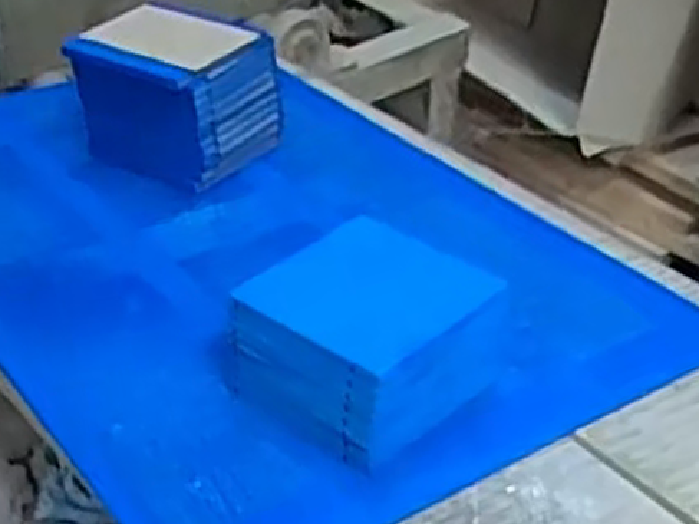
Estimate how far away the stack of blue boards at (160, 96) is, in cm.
90.4
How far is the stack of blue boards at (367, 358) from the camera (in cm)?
65.9
